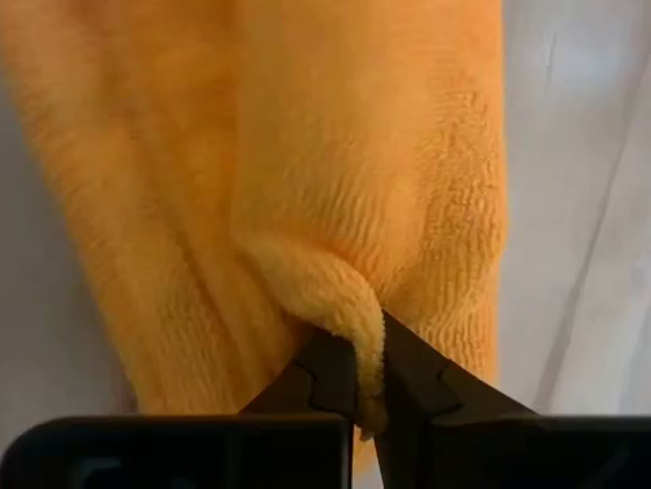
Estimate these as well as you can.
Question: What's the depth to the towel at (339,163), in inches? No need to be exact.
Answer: Maybe 4 inches.

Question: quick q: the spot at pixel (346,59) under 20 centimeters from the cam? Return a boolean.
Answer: true

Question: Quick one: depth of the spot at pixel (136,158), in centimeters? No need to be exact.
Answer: About 9 centimeters from the camera.

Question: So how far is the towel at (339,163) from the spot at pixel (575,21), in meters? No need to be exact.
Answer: Best guess: 0.12 meters.

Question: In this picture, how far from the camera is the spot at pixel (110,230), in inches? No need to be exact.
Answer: About 4 inches from the camera.

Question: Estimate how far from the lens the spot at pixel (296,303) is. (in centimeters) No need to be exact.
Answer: About 9 centimeters.

